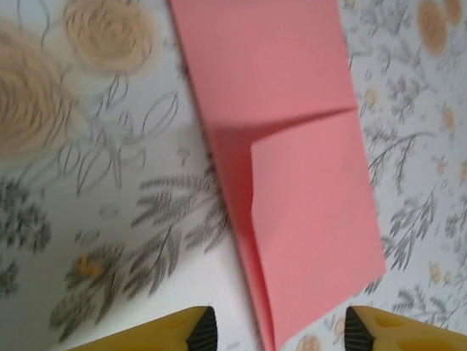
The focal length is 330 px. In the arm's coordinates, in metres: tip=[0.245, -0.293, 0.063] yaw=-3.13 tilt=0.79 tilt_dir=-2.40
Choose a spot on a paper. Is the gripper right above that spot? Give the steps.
Paper: pixel (270, 78)
Where the gripper would land: (207, 291)
Error right in the image ≈ 0.029 m
Error up in the image ≈ 0.092 m
Image right, in the arm's axes = (cos(yaw), sin(yaw)) = (cos(-3.13), sin(-3.13)) = (-1.000, -0.012)
Image up, in the arm's axes = (-sin(yaw), cos(yaw)) = (0.012, -1.000)
Move = error right × image right + error up × image up = 0.029 × (-1.000, -0.012) + 0.092 × (0.012, -1.000) = (-0.028, -0.092) m
New position = tip + move = (0.245, -0.293) + (-0.028, -0.092) = (0.217, -0.385) m
Length of the move = √((-0.028)² + (-0.092)²) = 0.096 m
Lined up (within 0.02 m)? 0.096 ≥ 0.02, so no
